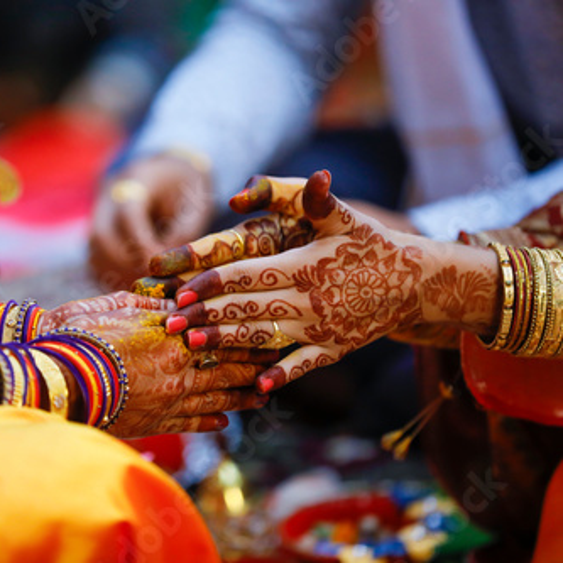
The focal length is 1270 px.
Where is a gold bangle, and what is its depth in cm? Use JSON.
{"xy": [536, 305], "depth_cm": 85.0}
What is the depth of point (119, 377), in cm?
80.1
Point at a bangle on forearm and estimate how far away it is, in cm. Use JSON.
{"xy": [508, 298], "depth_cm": 85.4}
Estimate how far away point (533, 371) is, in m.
0.903
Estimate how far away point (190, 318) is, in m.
0.840
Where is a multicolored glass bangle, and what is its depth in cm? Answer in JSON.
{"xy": [114, 359], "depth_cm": 80.1}
